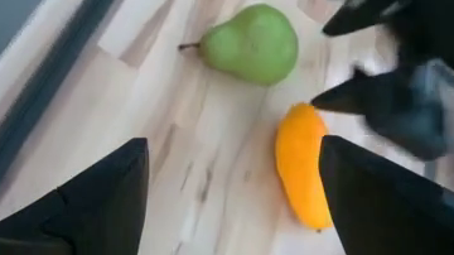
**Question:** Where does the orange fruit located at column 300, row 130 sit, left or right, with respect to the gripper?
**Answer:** right

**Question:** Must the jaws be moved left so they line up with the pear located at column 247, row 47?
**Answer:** No

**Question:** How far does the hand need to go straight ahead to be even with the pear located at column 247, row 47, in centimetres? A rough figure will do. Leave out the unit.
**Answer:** 26

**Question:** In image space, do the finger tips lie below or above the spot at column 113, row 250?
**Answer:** Above

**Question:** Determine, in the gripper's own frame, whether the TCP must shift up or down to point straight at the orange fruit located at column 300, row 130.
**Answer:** down

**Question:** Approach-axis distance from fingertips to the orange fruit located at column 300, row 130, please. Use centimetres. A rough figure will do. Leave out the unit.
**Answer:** 24

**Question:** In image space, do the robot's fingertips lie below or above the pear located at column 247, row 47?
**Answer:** Below

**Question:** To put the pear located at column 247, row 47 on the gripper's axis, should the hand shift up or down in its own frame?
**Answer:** down

